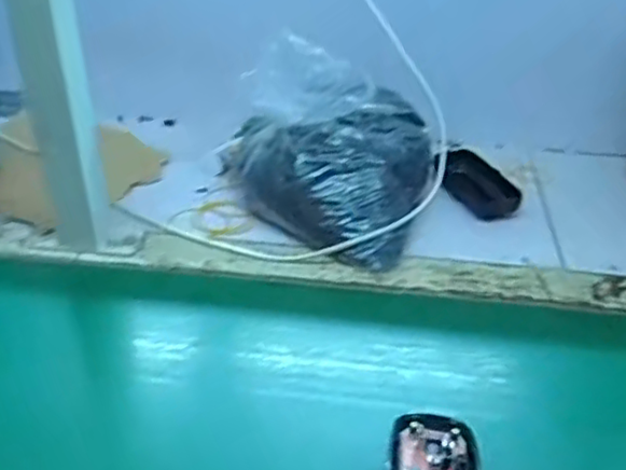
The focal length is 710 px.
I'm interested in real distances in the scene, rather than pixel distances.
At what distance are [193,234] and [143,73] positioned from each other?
290 mm

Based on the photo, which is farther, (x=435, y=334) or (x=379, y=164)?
(x=379, y=164)

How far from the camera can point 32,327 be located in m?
0.594

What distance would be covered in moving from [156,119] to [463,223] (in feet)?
1.317

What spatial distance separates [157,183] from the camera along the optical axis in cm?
75.0

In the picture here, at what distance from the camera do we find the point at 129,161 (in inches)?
29.28

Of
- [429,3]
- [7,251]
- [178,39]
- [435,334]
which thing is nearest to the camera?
[435,334]

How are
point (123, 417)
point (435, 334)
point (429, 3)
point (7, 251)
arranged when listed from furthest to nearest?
point (429, 3) → point (7, 251) → point (435, 334) → point (123, 417)

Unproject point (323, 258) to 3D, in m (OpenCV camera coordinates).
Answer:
(0.010, 0.021, 0.647)

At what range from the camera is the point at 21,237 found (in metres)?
0.664

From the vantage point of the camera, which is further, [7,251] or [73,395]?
[7,251]

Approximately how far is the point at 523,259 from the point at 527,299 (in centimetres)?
7.0

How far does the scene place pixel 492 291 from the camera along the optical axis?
627 millimetres

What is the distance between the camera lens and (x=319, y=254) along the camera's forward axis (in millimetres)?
651

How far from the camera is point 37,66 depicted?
0.544 meters

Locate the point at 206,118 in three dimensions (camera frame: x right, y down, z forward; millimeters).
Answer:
(-130, -143, 864)

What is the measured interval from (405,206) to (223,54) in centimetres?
31.5

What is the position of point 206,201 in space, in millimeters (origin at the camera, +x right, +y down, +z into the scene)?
(-111, -35, 736)

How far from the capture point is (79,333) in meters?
0.589

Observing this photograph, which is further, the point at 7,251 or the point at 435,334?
the point at 7,251

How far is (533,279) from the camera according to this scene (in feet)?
2.092

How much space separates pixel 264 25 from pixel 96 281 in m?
0.360

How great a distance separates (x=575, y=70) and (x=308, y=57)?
0.360 meters
